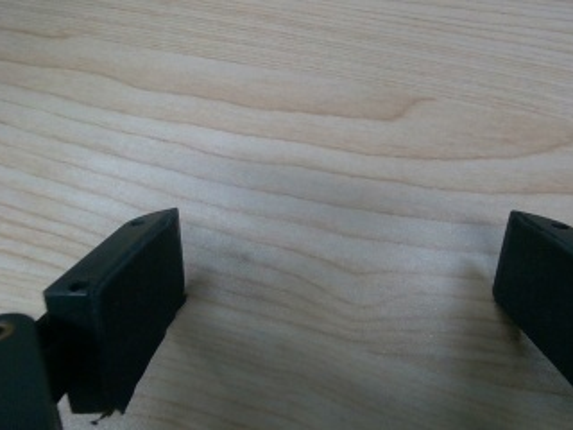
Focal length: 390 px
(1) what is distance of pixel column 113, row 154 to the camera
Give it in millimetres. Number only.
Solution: 124
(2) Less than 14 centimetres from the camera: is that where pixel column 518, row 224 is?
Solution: Yep.
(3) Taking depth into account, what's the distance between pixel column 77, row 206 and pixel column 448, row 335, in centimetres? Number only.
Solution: 10.8
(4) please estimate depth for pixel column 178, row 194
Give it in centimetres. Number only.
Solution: 11.7
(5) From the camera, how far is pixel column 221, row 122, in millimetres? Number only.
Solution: 129
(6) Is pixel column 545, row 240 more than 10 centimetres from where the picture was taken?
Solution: Nope.
